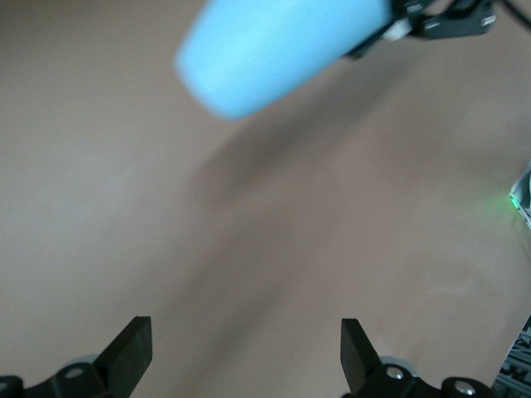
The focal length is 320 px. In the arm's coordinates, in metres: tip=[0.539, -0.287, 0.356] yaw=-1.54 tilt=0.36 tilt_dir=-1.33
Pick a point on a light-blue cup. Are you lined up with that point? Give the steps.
Light-blue cup: pixel (247, 51)
Spot straight below the gripper: (183, 240)
Error right in the picture ≈ 0.029 m
Error up in the picture ≈ 0.178 m
Picture right, in the arm's axes = (cos(yaw), sin(yaw)) = (cos(-1.54), sin(-1.54)) = (0.031, -1.000)
Picture up, in the arm's axes = (-sin(yaw), cos(yaw)) = (1.000, 0.031)
Move = error right * picture right + error up * picture up = 0.029 * (0.031, -1.000) + 0.178 * (1.000, 0.031) = (0.179, -0.023) m
Target = tip + move = (0.539, -0.287) + (0.179, -0.023) = (0.718, -0.310) m
Length of the move = sqrt(0.179^2 + (-0.023)^2) = 0.180 m
Lined up (within 0.02 m)? 0.180 >= 0.02, so no
